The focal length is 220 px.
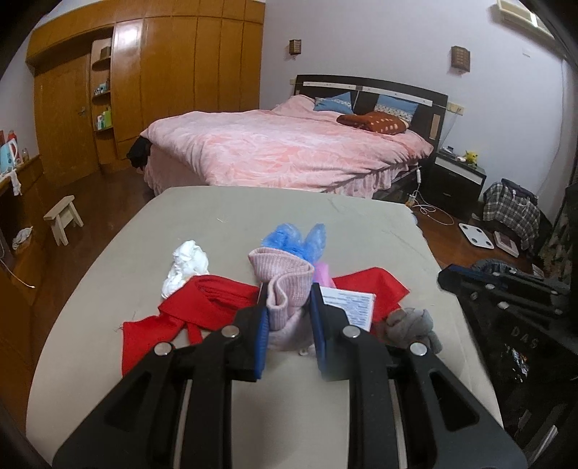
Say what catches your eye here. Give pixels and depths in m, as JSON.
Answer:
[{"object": "red cloth", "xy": [202, 303], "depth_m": 0.192}, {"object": "bed", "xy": [282, 152], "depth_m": 0.693}, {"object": "table", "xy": [108, 289], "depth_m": 0.223}, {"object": "white crumpled tissue", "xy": [186, 267], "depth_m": 0.226}, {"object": "pale pink knit sock", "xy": [285, 289], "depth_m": 0.111}, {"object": "wooden wardrobe", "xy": [163, 72], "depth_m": 1.888}]

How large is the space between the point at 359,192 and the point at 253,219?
0.721 metres

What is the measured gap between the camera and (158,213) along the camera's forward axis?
1.252 feet

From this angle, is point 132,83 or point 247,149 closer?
point 247,149

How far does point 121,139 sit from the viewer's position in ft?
6.505

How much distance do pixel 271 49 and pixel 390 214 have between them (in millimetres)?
3572

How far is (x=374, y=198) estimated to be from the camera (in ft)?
3.522

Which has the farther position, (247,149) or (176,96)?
(176,96)

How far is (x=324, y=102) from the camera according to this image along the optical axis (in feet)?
6.703

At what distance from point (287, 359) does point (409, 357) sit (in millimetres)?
152

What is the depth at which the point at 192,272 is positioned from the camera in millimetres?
228

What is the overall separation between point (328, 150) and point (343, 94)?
1.887 metres

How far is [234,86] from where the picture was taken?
274.8cm

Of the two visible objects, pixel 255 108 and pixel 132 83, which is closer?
pixel 132 83

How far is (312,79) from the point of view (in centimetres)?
232.1

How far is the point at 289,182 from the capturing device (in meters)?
0.629

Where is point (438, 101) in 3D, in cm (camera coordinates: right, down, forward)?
(140.0, -128.1, 145.1)

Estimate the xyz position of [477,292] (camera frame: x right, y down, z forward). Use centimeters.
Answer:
(13.0, 3.9, 11.0)
